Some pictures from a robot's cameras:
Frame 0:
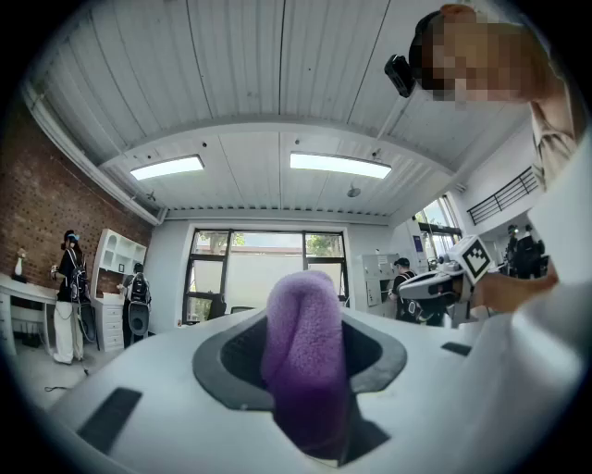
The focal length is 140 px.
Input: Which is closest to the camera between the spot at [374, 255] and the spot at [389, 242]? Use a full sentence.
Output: Of the spot at [374, 255] and the spot at [389, 242], the one in front from the camera's view is the spot at [374, 255].
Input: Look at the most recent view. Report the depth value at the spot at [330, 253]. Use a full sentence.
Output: The z-distance from the camera to the spot at [330, 253] is 10.2 feet.
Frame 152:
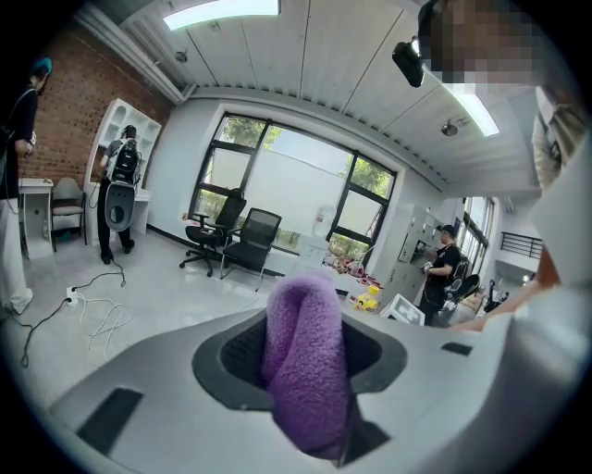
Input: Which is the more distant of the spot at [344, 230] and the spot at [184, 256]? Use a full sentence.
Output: Comparing the spot at [344, 230] with the spot at [184, 256], the object at greater depth is the spot at [344, 230].
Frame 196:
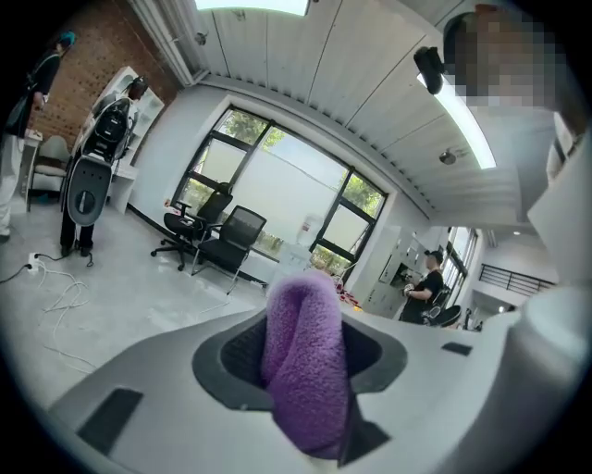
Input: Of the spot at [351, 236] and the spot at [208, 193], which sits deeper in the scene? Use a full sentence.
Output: Looking at the spot at [351, 236] and the spot at [208, 193], the one further back is the spot at [351, 236].
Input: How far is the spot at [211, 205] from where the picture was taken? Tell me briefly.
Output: The spot at [211, 205] is at a depth of 5.3 feet.
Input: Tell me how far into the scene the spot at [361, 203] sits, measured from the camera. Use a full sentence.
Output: In camera coordinates, the spot at [361, 203] has a depth of 8.3 feet.
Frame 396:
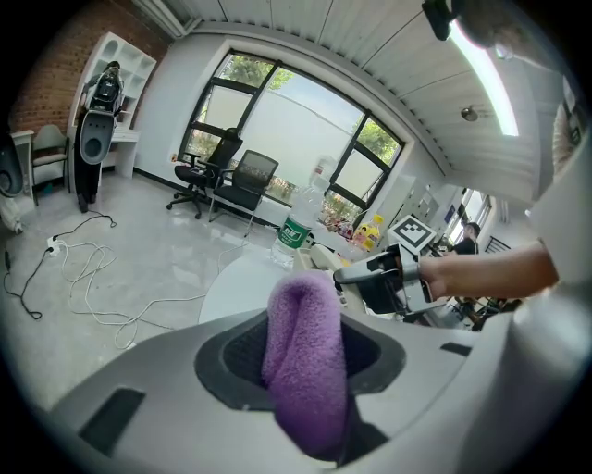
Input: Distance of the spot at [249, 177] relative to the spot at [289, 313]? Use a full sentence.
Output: In the real scene, the spot at [289, 313] and the spot at [249, 177] are separated by 6.0 feet, point to point.
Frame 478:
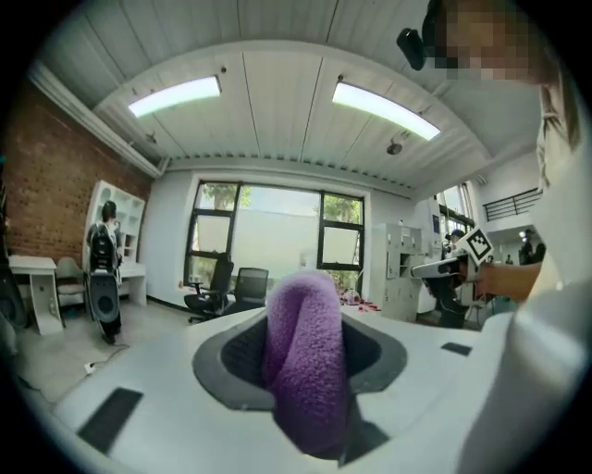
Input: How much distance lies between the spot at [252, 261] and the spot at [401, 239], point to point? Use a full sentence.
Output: Between the spot at [252, 261] and the spot at [401, 239], the distance is 8.8 feet.
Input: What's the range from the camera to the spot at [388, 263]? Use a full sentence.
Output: The distance between the lens and the spot at [388, 263] is 6.4 feet.
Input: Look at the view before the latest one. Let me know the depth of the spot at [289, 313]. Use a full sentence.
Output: Looking through the camera, the spot at [289, 313] is about 0.3 feet away.
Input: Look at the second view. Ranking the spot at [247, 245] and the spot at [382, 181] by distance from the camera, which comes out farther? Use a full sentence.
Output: Of the spot at [247, 245] and the spot at [382, 181], the more distant from the viewpoint is the spot at [382, 181].
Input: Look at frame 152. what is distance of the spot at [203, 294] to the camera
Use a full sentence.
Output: The camera sees the spot at [203, 294] at a depth of 4.0 feet.
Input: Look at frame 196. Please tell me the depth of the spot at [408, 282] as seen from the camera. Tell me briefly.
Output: The camera depth at the spot at [408, 282] is 6.3 feet.
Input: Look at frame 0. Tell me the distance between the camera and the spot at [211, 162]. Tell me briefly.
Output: The spot at [211, 162] sits 5.4 feet from the camera.
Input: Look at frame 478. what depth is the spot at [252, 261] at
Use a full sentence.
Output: The range from the camera to the spot at [252, 261] is 8.2 feet.
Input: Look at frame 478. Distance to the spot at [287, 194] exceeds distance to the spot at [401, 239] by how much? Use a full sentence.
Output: Compared with the spot at [401, 239], the spot at [287, 194] is farther from the lens by 2.3 feet.
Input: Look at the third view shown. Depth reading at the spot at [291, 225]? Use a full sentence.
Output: The distance from the camera to the spot at [291, 225] is 7.7 feet.
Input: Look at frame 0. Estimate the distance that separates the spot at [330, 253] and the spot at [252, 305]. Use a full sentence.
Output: The vector from the spot at [330, 253] to the spot at [252, 305] has a length of 6.7 feet.
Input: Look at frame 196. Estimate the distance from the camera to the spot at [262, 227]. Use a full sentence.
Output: The spot at [262, 227] has a depth from the camera of 5.9 feet.
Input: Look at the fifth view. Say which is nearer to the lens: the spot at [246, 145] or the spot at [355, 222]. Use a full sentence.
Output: Of the spot at [246, 145] and the spot at [355, 222], the lower depth value goes to the spot at [246, 145].
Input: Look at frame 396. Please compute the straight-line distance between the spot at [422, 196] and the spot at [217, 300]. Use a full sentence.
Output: The spot at [422, 196] and the spot at [217, 300] are 9.0 feet apart.
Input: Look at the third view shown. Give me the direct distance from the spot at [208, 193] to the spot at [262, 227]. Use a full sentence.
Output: The spot at [262, 227] lies at a distance from the spot at [208, 193] of about 4.2 feet.
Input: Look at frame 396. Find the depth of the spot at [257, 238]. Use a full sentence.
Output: Seen from the camera, the spot at [257, 238] lies at a depth of 5.8 feet.
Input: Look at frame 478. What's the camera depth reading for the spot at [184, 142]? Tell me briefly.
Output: The depth of the spot at [184, 142] is 5.7 feet.
